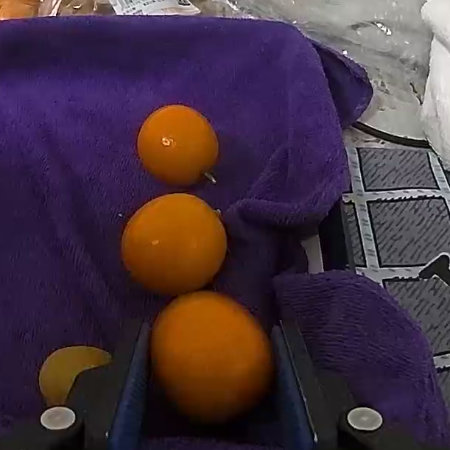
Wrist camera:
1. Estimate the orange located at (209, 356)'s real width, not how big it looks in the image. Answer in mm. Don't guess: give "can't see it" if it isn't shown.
The width across the orange located at (209, 356) works out to 31mm.
